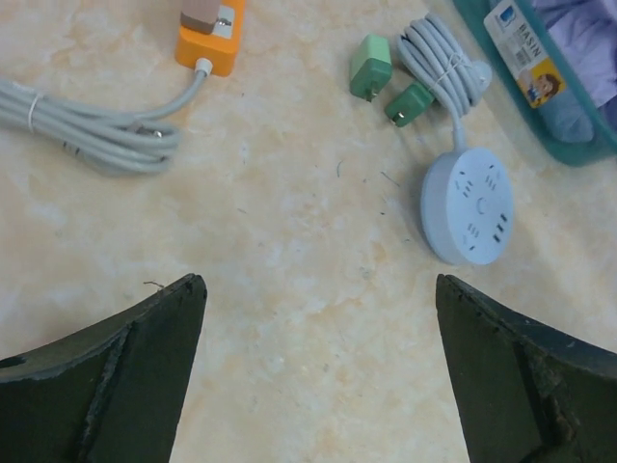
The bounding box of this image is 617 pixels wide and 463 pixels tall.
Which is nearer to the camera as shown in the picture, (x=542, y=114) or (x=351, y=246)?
(x=351, y=246)

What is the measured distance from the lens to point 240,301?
0.314 metres

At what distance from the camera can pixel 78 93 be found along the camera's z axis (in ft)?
1.039

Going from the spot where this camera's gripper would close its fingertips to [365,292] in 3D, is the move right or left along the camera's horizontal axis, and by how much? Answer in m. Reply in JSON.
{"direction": "right", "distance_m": 0.045}

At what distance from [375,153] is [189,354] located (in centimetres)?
31.5

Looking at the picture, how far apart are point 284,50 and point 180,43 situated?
10.8cm

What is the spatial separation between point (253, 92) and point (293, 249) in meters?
0.148

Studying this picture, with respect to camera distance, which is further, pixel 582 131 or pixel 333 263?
pixel 582 131

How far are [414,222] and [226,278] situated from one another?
18.9 cm

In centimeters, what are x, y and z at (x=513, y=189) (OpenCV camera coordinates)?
(23.4, -4.8, 46.7)

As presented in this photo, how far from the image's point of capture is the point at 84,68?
32.4 centimetres

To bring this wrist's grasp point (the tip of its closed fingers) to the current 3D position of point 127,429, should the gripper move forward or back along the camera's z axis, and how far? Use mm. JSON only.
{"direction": "back", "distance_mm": 59}

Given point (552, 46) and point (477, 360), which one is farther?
point (552, 46)

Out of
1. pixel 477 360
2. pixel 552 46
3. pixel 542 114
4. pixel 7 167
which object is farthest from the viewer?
pixel 542 114

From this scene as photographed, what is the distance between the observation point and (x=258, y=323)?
0.314 metres

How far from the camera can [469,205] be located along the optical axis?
14.42 inches

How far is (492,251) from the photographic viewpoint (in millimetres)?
384

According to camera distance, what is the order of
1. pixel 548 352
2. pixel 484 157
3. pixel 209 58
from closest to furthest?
1. pixel 548 352
2. pixel 209 58
3. pixel 484 157

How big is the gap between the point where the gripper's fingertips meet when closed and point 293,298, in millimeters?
185

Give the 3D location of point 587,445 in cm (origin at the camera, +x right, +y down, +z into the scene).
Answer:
(4.5, 3.4, 6.5)

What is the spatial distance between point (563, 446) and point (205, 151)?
31.6cm

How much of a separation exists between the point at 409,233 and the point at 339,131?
0.386 feet

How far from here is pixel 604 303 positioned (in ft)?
1.532

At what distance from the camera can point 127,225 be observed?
0.301 m

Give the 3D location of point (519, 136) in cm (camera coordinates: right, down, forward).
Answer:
(25.8, -11.6, 50.0)

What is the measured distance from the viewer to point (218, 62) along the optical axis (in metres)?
0.352

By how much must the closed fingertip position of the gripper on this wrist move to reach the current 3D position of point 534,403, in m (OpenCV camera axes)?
(0.041, 0.014, -0.069)
